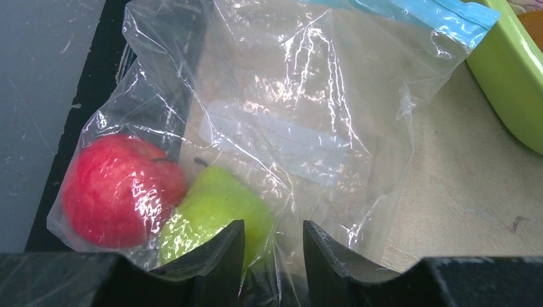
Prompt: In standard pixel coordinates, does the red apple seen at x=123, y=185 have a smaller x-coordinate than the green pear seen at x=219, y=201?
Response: Yes

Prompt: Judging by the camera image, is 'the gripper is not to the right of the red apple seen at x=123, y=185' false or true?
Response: False

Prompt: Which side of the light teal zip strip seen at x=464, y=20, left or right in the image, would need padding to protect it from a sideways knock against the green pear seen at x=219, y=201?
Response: Left

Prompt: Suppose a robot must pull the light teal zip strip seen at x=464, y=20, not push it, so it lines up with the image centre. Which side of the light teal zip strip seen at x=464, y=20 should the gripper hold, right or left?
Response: Left

